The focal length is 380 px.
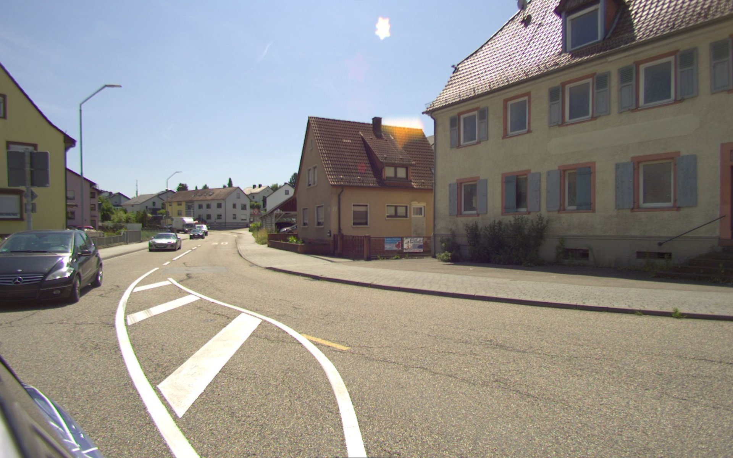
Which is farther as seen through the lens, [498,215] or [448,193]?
[448,193]

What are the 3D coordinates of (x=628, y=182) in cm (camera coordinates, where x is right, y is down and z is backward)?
(878, -144, -1248)

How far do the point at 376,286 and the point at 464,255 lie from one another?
852 cm

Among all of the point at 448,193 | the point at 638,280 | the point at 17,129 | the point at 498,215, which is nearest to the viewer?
the point at 638,280

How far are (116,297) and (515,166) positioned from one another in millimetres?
14477

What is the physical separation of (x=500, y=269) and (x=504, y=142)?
219 inches

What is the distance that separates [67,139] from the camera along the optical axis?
23603 mm

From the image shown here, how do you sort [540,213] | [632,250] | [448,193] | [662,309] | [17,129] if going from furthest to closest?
[17,129] → [448,193] → [540,213] → [632,250] → [662,309]

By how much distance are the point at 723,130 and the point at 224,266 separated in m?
18.3

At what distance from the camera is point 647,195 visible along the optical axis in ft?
40.4

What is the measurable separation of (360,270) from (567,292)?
25.2ft

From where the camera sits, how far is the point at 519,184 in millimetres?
15788

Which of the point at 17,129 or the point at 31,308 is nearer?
the point at 31,308

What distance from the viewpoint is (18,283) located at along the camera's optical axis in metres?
8.09

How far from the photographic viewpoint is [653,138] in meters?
12.0

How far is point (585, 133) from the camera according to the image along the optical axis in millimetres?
13611

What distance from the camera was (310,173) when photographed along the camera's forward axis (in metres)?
27.8

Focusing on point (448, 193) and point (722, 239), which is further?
point (448, 193)

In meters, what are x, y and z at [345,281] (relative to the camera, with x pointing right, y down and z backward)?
(-0.46, 1.55, -11.38)

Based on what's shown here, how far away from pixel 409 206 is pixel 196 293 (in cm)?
1768

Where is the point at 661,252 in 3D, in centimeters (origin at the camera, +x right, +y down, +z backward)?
(931, 76, -1180)

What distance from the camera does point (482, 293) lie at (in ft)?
28.9

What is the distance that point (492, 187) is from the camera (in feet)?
54.1
